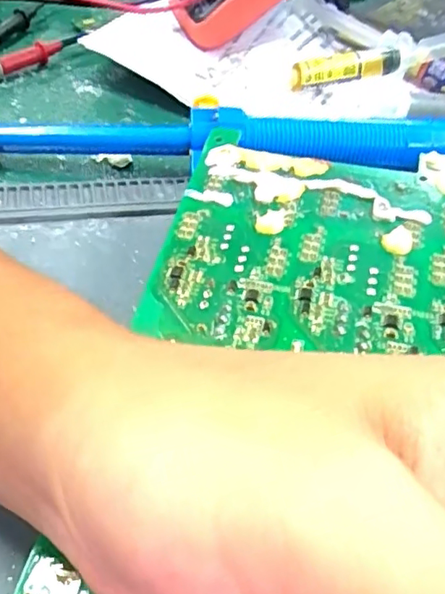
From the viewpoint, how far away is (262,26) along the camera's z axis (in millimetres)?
436

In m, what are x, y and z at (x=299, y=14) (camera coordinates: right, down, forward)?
(0.054, -0.202, 0.458)

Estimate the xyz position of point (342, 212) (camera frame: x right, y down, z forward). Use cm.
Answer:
(4.7, -3.1, 23.7)

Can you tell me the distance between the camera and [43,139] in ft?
0.995

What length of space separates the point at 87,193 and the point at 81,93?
0.339ft

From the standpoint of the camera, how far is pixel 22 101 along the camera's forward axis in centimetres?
35.9

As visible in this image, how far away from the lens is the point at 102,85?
39.0cm

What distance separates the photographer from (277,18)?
441 millimetres

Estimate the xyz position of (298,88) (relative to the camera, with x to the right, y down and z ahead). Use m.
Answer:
(0.046, -0.129, 0.389)

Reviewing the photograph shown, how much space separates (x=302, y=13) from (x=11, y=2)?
210mm

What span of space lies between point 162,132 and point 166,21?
0.474ft

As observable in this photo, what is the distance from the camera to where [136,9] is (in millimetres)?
414

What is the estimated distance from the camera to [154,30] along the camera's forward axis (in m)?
0.416

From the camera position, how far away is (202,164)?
0.257 m

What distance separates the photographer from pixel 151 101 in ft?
1.215
